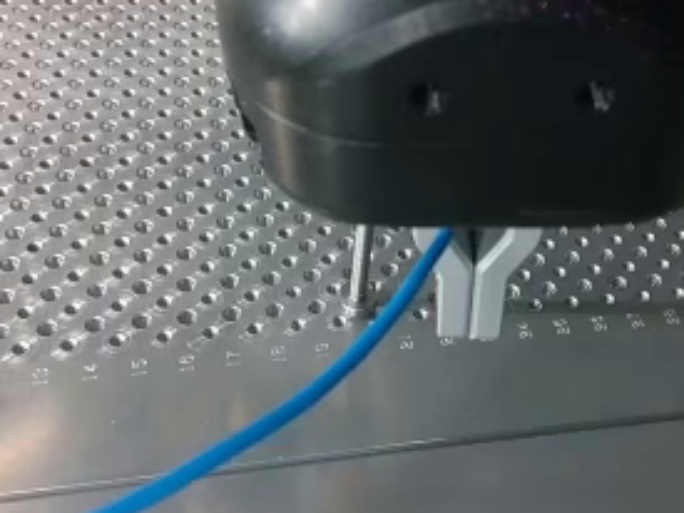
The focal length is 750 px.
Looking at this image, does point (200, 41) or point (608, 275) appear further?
point (200, 41)

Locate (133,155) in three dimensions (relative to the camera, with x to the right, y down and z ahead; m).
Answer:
(-0.114, -0.055, 0.431)

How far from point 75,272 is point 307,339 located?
116mm

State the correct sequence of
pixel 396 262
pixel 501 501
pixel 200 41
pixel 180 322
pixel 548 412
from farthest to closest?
pixel 200 41, pixel 396 262, pixel 180 322, pixel 548 412, pixel 501 501

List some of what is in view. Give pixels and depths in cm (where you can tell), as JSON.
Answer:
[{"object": "thin post", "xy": [361, 267], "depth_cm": 34.5}, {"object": "blue cable", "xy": [249, 432]}]

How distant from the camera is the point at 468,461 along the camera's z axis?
0.316 metres

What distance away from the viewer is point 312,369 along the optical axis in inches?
13.50

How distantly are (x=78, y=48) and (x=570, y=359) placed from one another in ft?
1.172

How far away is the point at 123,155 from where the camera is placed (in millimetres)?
430

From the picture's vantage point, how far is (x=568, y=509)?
0.993 feet

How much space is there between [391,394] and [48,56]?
30.9 centimetres

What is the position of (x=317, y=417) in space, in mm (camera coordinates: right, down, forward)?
(-11, 69, 327)

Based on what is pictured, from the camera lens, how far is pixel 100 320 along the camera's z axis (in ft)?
1.173

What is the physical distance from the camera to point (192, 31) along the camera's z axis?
0.513 m

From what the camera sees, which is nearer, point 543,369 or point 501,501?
point 501,501

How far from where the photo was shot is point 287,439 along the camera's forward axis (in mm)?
320

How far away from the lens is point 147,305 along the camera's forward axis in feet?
1.192

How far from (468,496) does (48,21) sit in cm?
40.0
